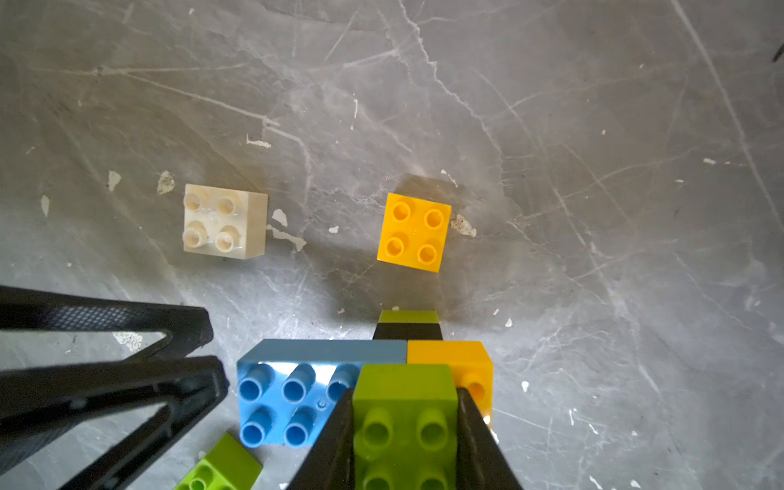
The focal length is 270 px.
For the yellow lego brick located at 415,227, give the up-or-down offset from the gripper's boresight in the wrist image. Measure in centimeters. -> 3.6 up
pointing at the blue brick located at 295,376: required horizontal and vertical move
Measure in centimeters. -> 4.0 left; 0.3 up
Distance, please: fingertips to the lime green brick located at 227,470. Measure in centimeters. Number only. -> 13.5
lateral delta fingertips to the yellow lego brick located at 415,227
Measure in centimeters. -> 0.5 right
Would the hand remain short of the yellow lego brick located at 415,227 following a 9 cm forward move along its axis? Yes or no? -> no
Along the line the hand is pointing, how far ahead of the fingertips does the blue brick located at 295,376 lie? Measure in centimeters. Number only. -> 0.7
